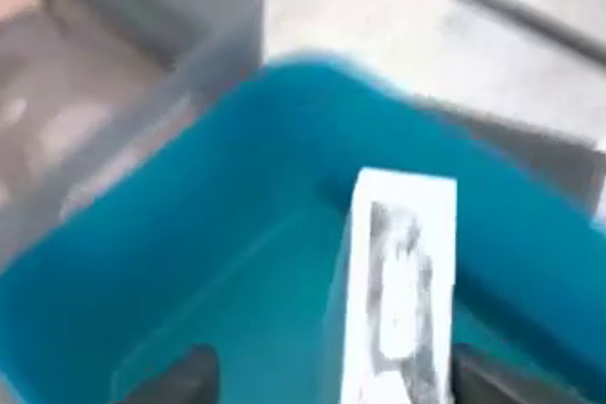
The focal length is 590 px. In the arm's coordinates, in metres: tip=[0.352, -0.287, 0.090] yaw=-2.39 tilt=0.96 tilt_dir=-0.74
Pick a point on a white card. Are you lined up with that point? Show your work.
White card: at (390, 363)
Spot straight below the gripper: (328, 367)
Error right in the image ≈ 0.011 m
Error up in the image ≈ -0.005 m
Image right, in the arm's axes = (cos(yaw), sin(yaw)) = (cos(-2.39), sin(-2.39)) = (-0.731, -0.683)
Image up, in the arm's axes = (-sin(yaw), cos(yaw)) = (0.683, -0.731)
Move = error right × image right + error up × image up = 0.011 × (-0.731, -0.683) + (-0.005) × (0.683, -0.731) = (-0.011, -0.004) m
Target = tip + move = (0.352, -0.287) + (-0.011, -0.004) = (0.341, -0.291) m
Length of the move = √((-0.011)² + (-0.004)²) = 0.012 m
Lined up (within 0.02 m)? 0.012 < 0.02, so yes
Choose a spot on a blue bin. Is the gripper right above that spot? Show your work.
Blue bin: at (596, 374)
Spot straight below the gripper: (328, 367)
Error right in the image ≈ 0.076 m
Error up in the image ≈ 0.024 m
Image right, in the arm's axes = (cos(yaw), sin(yaw)) = (cos(-2.39), sin(-2.39)) = (-0.731, -0.683)
Image up, in the arm's axes = (-sin(yaw), cos(yaw)) = (0.683, -0.731)
Move = error right × image right + error up × image up = 0.076 × (-0.731, -0.683) + 0.024 × (0.683, -0.731) = (-0.039, -0.069) m
Target = tip + move = (0.352, -0.287) + (-0.039, -0.069) = (0.313, -0.356) m
Length of the move = √((-0.039)² + (-0.069)²) = 0.079 m
Lined up (within 0.02 m)? 0.079 ≥ 0.02, so no
